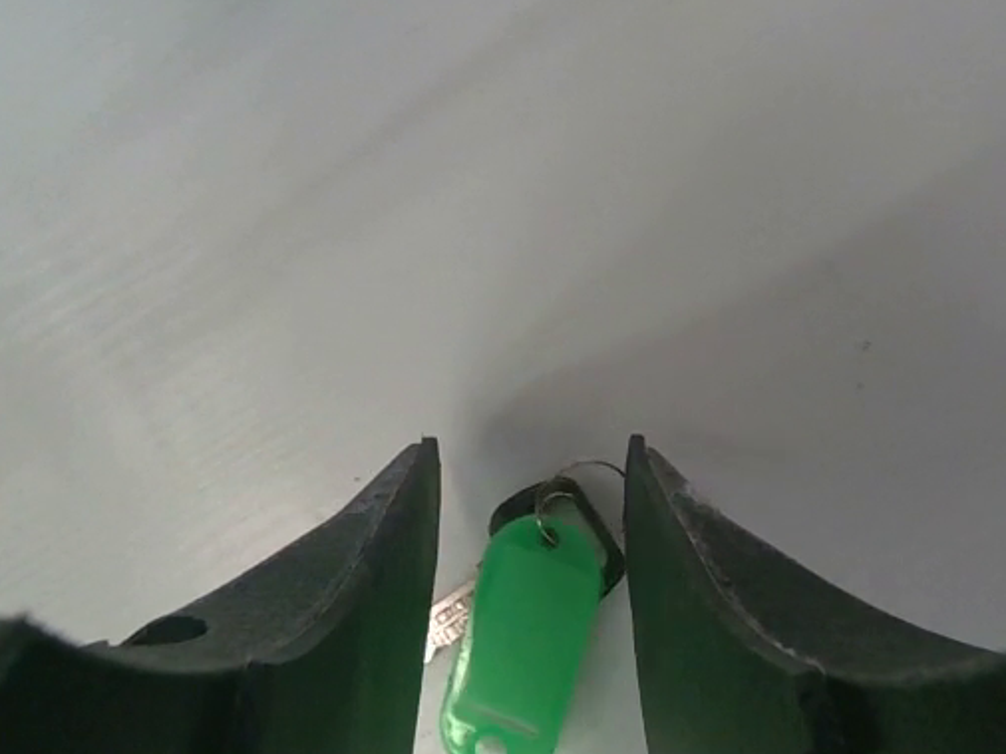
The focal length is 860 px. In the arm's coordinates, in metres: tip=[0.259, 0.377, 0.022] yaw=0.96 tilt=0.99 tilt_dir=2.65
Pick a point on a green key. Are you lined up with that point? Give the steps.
Green key: pixel (539, 569)
Spot straight below the gripper: (539, 462)
Gap right in the image ≈ 0.002 m
Gap up in the image ≈ -0.018 m
Image right, in the arm's axes = (cos(yaw), sin(yaw)) = (cos(0.96), sin(0.96)) = (0.574, 0.819)
Image up, in the arm's axes = (-sin(yaw), cos(yaw)) = (-0.819, 0.574)
Move = gap right · image right + gap up · image up = 0.002 · (0.574, 0.819) + (-0.018) · (-0.819, 0.574) = (0.016, -0.009) m
Target = tip + move = (0.259, 0.377) + (0.016, -0.009) = (0.275, 0.368) m
Distance to move = √(0.016² + (-0.009)²) = 0.018 m
Lined up (within 0.02 m)? 0.018 < 0.02, so yes
